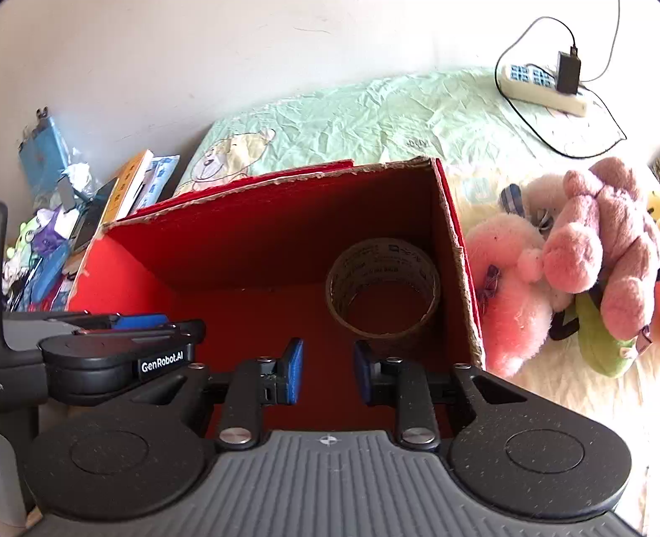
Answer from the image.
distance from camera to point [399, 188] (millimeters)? 191 mm.
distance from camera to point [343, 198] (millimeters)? 203 mm.
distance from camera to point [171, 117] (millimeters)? 577 mm.
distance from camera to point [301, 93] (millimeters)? 550 mm.
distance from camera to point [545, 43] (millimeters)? 380 mm.
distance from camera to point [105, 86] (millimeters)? 475 mm.
